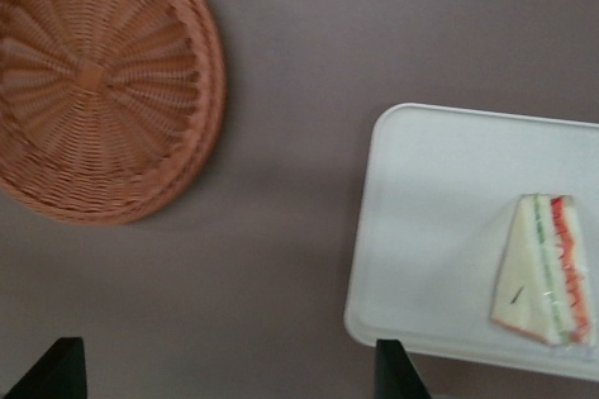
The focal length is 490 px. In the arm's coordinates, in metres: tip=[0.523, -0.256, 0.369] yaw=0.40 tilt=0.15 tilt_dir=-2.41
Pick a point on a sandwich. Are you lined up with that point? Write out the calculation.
Sandwich: at (547, 271)
Spot straight below the gripper: (304, 163)
Gap right in the image ≈ 0.224 m
Gap up in the image ≈ -0.085 m
Image right, in the arm's axes = (cos(yaw), sin(yaw)) = (cos(0.40), sin(0.40)) = (0.921, 0.389)
Image up, in the arm's axes = (-sin(yaw), cos(yaw)) = (-0.389, 0.921)
Move = gap right · image right + gap up · image up = 0.224 · (0.921, 0.389) + (-0.085) · (-0.389, 0.921) = (0.239, 0.009) m
Goal = tip + move = (0.523, -0.256) + (0.239, 0.009) = (0.762, -0.247) m
Distance to move = √(0.239² + 0.009²) = 0.239 m
Lined up (within 0.02 m)? 0.239 ≥ 0.02, so no
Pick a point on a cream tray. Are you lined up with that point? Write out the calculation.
Cream tray: at (432, 207)
Spot straight below the gripper: (304, 163)
Gap right in the image ≈ 0.130 m
Gap up in the image ≈ -0.043 m
Image right, in the arm's axes = (cos(yaw), sin(yaw)) = (cos(0.40), sin(0.40)) = (0.921, 0.389)
Image up, in the arm's axes = (-sin(yaw), cos(yaw)) = (-0.389, 0.921)
Move = gap right · image right + gap up · image up = 0.130 · (0.921, 0.389) + (-0.043) · (-0.389, 0.921) = (0.136, 0.011) m
Goal = tip + move = (0.523, -0.256) + (0.136, 0.011) = (0.659, -0.245) m
Distance to move = √(0.136² + 0.011²) = 0.136 m
Lined up (within 0.02 m)? 0.136 ≥ 0.02, so no
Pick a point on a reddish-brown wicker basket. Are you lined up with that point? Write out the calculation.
Reddish-brown wicker basket: at (84, 65)
Spot straight below the gripper: (304, 163)
Gap right in the image ≈ -0.228 m
Gap up in the image ≈ 0.103 m
Image right, in the arm's axes = (cos(yaw), sin(yaw)) = (cos(0.40), sin(0.40)) = (0.921, 0.389)
Image up, in the arm's axes = (-sin(yaw), cos(yaw)) = (-0.389, 0.921)
Move = gap right · image right + gap up · image up = -0.228 · (0.921, 0.389) + 0.103 · (-0.389, 0.921) = (-0.250, 0.006) m
Goal = tip + move = (0.523, -0.256) + (-0.250, 0.006) = (0.273, -0.250) m
Distance to move = √((-0.250)² + 0.006²) = 0.250 m
Lined up (within 0.02 m)? 0.250 ≥ 0.02, so no
